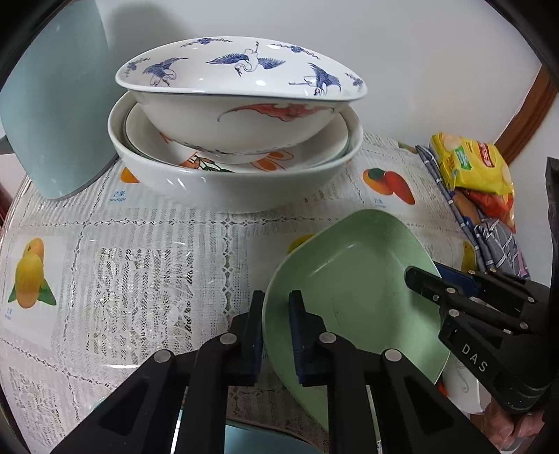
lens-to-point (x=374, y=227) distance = 5.6 inches.
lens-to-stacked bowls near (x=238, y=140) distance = 3.9 inches.
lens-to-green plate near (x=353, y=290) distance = 5.5 inches.
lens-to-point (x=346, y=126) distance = 5.7 inches.
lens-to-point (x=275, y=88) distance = 6.9 inches.
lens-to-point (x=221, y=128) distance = 3.5 inches.
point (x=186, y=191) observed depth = 3.9 inches.
